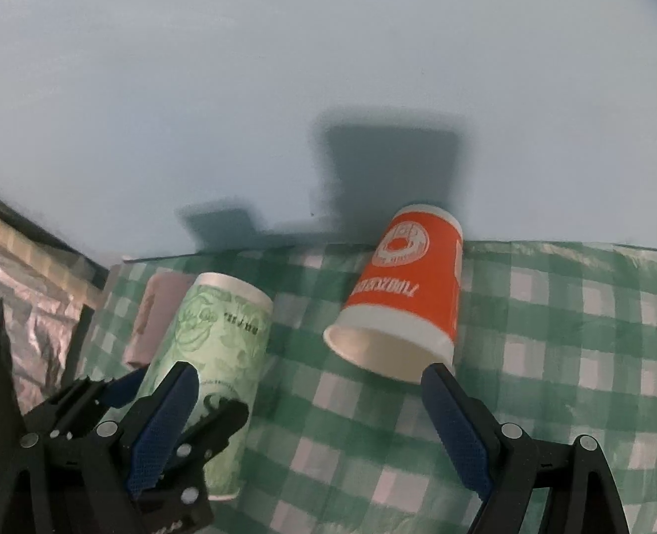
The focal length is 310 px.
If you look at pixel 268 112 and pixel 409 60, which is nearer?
pixel 409 60

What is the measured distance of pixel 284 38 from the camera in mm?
123

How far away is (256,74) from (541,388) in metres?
0.282

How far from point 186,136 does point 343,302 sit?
0.189 meters

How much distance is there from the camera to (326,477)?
7.78 inches

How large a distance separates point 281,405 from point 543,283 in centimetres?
24.6

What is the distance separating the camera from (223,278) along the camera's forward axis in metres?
0.183

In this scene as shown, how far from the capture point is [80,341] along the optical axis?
0.486 meters

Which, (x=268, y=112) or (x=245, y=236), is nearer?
(x=268, y=112)

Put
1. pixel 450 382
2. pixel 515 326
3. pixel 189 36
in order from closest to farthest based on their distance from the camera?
pixel 450 382 < pixel 189 36 < pixel 515 326

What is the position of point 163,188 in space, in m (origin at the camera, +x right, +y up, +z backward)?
(-0.154, 0.077, -0.255)

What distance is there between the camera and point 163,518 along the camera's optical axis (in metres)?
0.078

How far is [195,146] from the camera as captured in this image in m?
0.204

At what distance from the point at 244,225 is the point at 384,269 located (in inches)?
6.31

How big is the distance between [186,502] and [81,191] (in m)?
0.360

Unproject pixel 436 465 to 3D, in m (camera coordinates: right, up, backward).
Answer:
(0.081, -0.140, -0.178)

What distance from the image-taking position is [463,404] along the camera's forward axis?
0.081 metres

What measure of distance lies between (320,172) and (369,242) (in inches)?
3.58

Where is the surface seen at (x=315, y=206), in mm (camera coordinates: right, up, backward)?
(-11, 50, -250)

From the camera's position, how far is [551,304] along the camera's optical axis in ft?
0.665

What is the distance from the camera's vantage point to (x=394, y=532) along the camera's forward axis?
159mm

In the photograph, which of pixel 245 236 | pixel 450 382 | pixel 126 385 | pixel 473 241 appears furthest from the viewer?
pixel 245 236

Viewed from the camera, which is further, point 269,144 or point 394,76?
point 269,144
